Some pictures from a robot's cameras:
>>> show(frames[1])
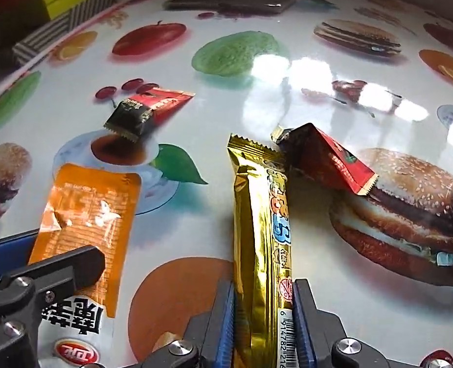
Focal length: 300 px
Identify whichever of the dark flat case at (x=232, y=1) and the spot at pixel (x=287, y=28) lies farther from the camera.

dark flat case at (x=232, y=1)

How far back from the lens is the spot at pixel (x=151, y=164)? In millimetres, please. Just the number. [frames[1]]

181

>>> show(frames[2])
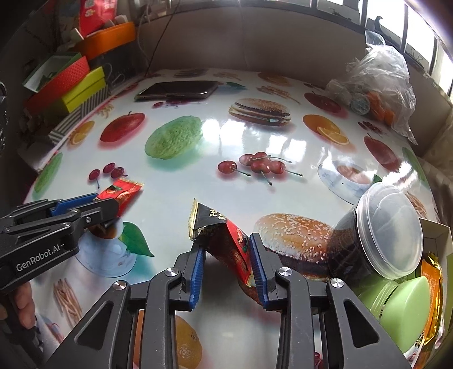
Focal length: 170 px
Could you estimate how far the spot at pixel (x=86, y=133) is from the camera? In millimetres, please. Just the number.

241

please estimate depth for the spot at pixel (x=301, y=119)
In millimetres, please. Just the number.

232

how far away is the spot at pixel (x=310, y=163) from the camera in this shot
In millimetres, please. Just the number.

178

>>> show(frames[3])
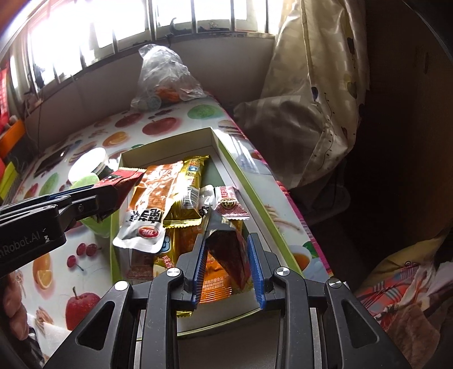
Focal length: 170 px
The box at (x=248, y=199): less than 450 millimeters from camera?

Yes

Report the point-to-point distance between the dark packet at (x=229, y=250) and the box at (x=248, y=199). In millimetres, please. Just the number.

82

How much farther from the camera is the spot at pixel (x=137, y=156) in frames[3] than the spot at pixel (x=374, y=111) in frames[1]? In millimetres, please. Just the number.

50

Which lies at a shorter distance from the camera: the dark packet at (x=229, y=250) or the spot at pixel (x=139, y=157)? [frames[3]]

dark packet at (x=229, y=250)

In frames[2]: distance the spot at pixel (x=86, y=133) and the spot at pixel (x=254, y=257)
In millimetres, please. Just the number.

354

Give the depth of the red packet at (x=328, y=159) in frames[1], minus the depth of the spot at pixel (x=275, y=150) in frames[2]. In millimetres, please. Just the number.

-47

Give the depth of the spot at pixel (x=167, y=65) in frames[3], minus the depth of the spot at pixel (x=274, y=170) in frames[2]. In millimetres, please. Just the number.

166

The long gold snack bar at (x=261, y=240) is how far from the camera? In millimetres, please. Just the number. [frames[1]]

112

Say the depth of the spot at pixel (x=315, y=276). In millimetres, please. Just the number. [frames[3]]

139

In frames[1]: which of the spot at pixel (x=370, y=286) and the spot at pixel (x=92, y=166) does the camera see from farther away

spot at pixel (x=92, y=166)

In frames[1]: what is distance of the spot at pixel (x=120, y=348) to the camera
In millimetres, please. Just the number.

117

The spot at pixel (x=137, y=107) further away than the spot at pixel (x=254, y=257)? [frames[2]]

Yes

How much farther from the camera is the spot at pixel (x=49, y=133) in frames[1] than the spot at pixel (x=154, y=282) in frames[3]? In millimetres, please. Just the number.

152

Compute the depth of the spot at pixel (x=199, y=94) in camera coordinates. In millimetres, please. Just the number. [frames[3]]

397

